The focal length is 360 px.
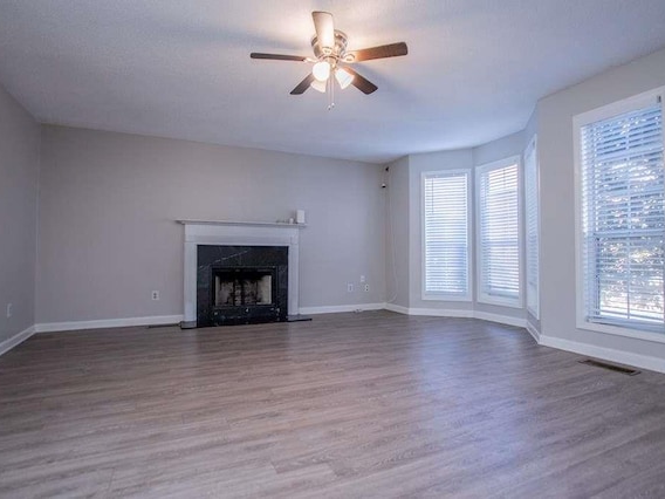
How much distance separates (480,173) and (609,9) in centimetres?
298

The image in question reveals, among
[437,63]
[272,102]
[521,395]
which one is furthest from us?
[272,102]

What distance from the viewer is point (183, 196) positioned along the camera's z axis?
4951 millimetres

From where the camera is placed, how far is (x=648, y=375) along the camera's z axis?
2864 millimetres

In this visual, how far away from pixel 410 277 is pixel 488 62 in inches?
132

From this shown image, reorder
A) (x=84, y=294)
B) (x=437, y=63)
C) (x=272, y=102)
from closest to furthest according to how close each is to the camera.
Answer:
(x=437, y=63) → (x=272, y=102) → (x=84, y=294)

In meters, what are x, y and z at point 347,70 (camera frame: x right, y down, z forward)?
(0.11, -1.32, 2.65)

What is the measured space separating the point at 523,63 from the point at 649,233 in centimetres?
173

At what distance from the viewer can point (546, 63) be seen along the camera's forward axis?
3085 mm

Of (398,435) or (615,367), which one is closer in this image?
(398,435)

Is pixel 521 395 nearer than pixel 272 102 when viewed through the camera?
Yes

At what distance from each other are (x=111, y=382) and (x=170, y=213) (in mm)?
2740

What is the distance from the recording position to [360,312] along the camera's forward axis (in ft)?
19.3

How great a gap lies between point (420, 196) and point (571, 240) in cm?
248

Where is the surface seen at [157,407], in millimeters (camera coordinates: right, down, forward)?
(-1098, 986, 2220)

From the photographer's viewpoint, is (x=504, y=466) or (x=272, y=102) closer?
(x=504, y=466)

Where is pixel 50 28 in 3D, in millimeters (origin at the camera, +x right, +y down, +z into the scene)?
(-1973, -1545, 2459)

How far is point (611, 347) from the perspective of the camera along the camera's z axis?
327 centimetres

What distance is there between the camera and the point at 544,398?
94.5 inches

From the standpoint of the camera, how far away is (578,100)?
3485 millimetres

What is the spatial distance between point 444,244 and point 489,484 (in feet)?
14.3

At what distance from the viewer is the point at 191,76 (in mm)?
3163

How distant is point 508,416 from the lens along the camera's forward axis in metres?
2.13
